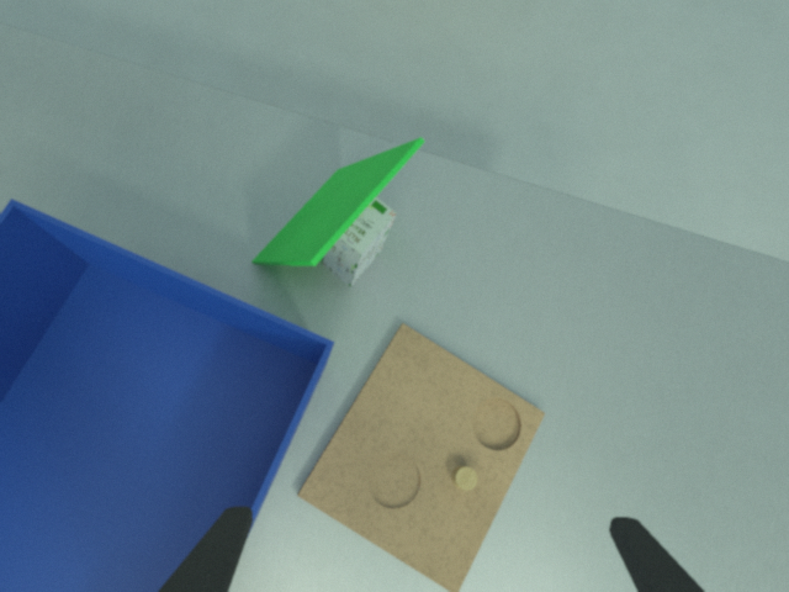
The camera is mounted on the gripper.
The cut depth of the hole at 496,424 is 0.6 cm.
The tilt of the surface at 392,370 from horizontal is 0 degrees.
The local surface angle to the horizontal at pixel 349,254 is 90 degrees.
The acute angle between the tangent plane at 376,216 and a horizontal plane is 0 degrees.
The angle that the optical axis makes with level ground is 73 degrees.
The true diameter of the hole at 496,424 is 4.2 cm.
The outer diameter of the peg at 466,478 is 1.7 cm.
